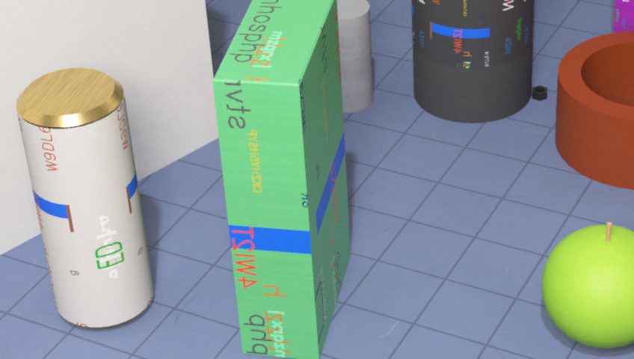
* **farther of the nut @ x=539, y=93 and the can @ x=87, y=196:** nut
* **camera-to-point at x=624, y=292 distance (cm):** 72
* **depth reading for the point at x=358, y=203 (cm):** 87
